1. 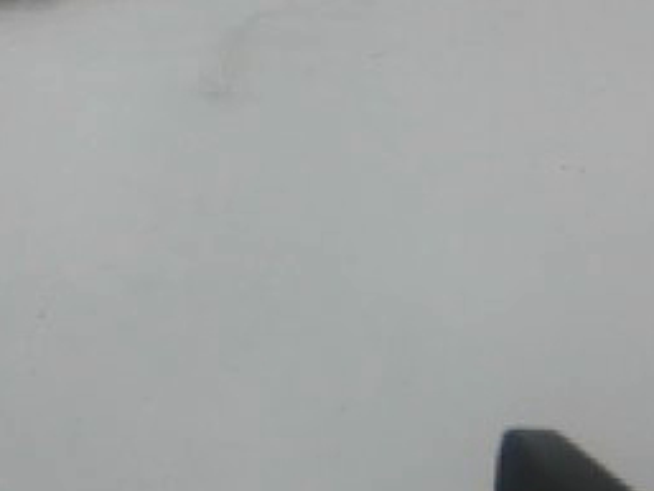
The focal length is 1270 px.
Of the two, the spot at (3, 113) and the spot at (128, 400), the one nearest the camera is the spot at (128, 400).
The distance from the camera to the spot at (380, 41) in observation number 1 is 52 centimetres.
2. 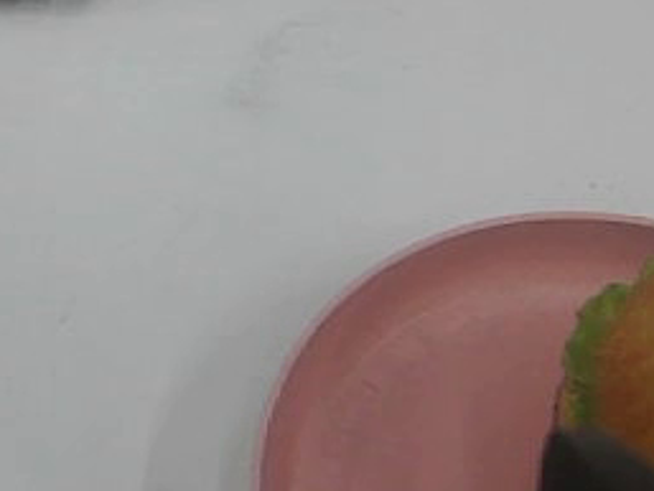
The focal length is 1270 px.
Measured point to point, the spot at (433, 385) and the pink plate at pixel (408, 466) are 3 centimetres apart.
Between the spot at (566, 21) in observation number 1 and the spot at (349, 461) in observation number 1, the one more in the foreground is the spot at (349, 461) in observation number 1.
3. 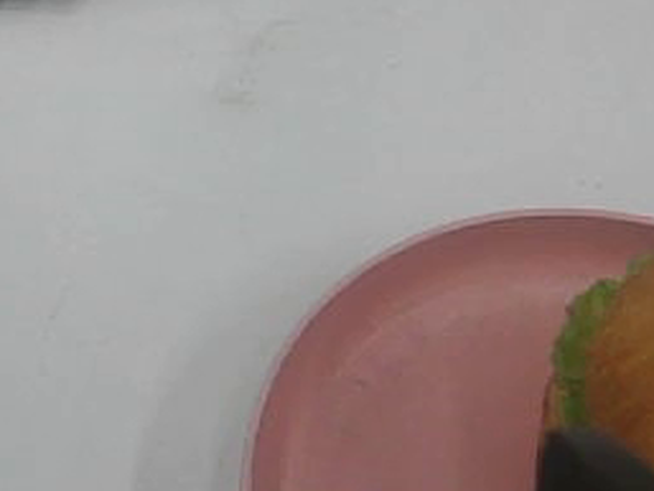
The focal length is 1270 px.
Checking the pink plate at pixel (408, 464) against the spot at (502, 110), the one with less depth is the pink plate at pixel (408, 464).
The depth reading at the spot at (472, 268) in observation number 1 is 45 centimetres.
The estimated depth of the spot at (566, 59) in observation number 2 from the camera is 52 centimetres.
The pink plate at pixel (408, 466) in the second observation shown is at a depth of 39 centimetres.
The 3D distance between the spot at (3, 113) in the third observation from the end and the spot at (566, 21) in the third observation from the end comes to 23 centimetres.
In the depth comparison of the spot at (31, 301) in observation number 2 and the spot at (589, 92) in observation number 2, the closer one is the spot at (31, 301) in observation number 2.
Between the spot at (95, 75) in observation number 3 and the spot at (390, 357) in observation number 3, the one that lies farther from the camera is the spot at (95, 75) in observation number 3.
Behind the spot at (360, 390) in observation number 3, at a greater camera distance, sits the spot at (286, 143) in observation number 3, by 8 centimetres.
